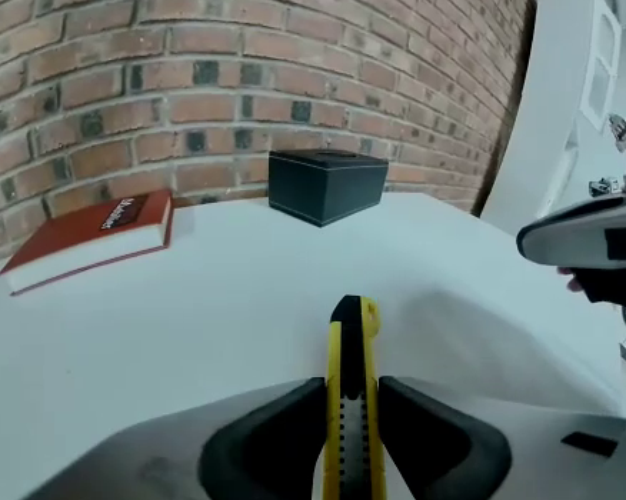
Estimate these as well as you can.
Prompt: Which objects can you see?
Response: I can see a utility knife, a red book, a dark box and part of a grey-and-black device.

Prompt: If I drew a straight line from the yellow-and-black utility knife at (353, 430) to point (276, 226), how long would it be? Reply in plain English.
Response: Somewhere around 275 mm.

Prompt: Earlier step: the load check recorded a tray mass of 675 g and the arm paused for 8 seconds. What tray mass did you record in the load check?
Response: 675 g

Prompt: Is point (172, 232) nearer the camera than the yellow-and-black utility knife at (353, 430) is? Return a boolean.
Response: False

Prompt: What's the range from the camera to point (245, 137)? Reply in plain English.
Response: It's roughly 376 mm from the lens.

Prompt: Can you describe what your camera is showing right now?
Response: I'm looking across a white surface toward a brick wall, with a yellow-and-black utility knife between my gripper's dark fingers. A red book lies to the left and a dark box sits near the wall. Part of another grey-and-black device is visible at the right edge.

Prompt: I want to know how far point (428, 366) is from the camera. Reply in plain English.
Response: 132 mm or so.

